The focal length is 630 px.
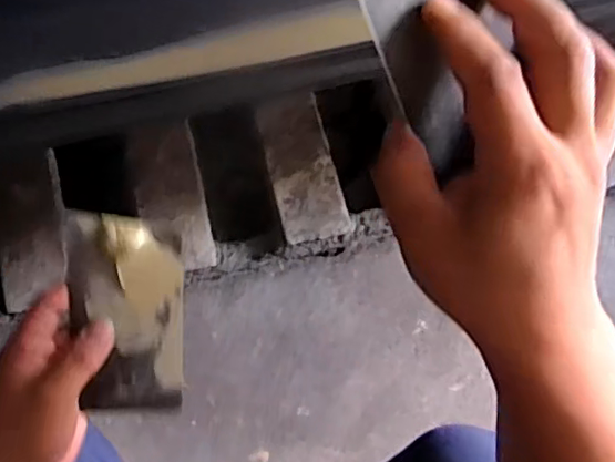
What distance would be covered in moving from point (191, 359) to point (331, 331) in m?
0.195

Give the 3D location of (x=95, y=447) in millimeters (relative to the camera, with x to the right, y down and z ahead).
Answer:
(-199, 202, 563)

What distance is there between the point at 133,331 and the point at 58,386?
0.192 feet

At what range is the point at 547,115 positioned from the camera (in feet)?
0.862

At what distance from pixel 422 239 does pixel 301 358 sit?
24.38 inches

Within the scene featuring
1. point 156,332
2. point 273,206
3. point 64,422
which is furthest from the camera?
point 273,206

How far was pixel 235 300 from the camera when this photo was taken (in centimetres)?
87.9

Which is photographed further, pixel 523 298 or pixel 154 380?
pixel 154 380

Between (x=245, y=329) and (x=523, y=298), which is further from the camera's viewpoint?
(x=245, y=329)

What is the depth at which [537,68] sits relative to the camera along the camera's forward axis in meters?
0.264

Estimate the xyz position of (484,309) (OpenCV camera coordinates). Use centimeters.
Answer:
(6.7, 3.1, 27.1)

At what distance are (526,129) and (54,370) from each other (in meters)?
0.283

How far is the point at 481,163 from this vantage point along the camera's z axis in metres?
0.257

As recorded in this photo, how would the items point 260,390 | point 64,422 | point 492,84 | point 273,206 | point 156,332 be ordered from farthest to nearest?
1. point 273,206
2. point 260,390
3. point 156,332
4. point 64,422
5. point 492,84

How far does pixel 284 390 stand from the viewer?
0.850 meters

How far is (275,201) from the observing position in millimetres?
940

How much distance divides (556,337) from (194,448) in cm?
64.3

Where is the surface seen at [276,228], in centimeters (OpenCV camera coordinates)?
(-5.3, -0.3, 94.9)

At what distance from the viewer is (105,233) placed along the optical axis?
369mm

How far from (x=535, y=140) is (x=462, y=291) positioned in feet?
0.215

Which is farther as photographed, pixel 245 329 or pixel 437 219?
pixel 245 329

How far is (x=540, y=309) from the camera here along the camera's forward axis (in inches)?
10.28

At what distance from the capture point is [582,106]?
257mm
